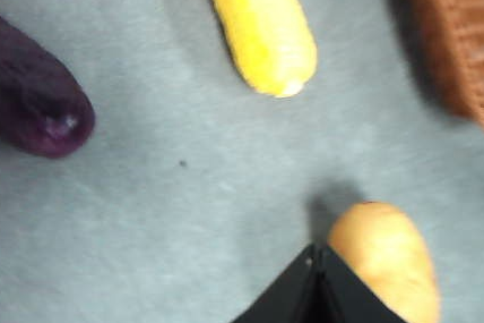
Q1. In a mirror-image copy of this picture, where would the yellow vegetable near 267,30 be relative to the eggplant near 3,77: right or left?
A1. Left.

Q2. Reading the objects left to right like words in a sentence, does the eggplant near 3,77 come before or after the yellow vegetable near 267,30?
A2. Before.

